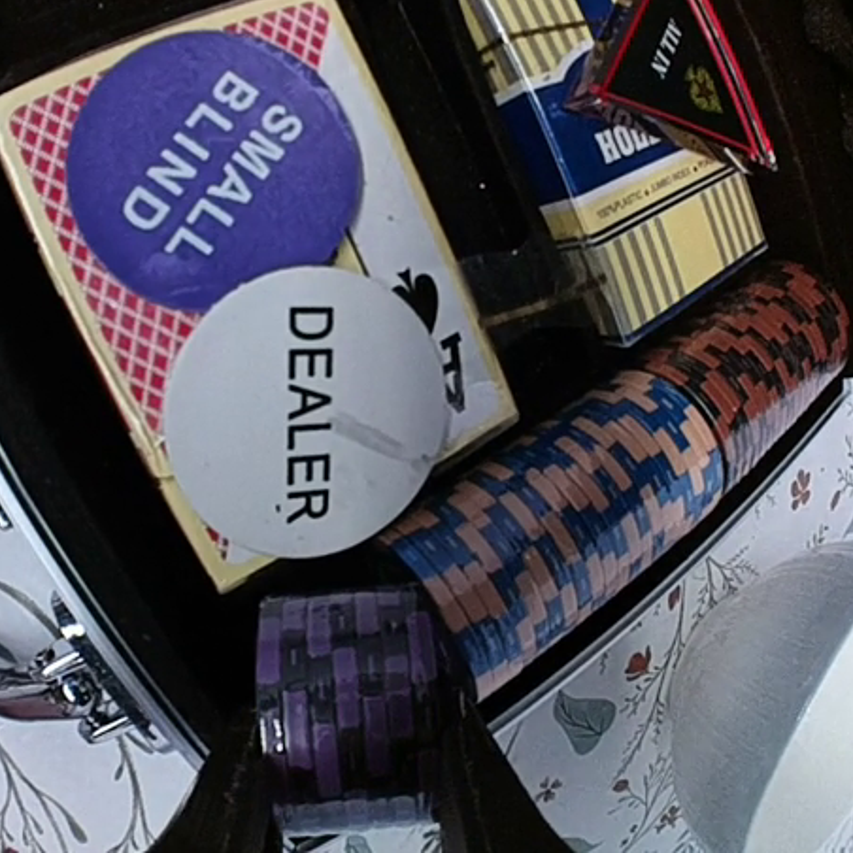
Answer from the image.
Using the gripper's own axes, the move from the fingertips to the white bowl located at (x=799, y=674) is 11.0 cm right, 2.6 cm down and 1.8 cm forward.
